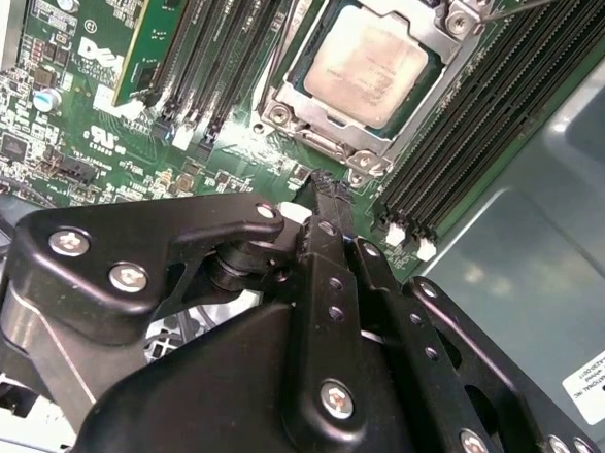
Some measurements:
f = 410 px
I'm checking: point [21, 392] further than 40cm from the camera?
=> no
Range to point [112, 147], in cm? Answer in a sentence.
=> From the lens, point [112, 147] is about 20cm away.
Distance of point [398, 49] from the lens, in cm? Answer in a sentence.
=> Looking through the camera, point [398, 49] is about 17cm away.
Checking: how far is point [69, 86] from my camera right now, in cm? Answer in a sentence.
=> The distance between the lens and point [69, 86] is 18cm.
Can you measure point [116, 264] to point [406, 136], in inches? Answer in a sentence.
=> The Euclidean distance from point [116, 264] to point [406, 136] measures 6in.
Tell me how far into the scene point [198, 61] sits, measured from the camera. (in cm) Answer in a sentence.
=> In camera coordinates, point [198, 61] has a depth of 17cm.
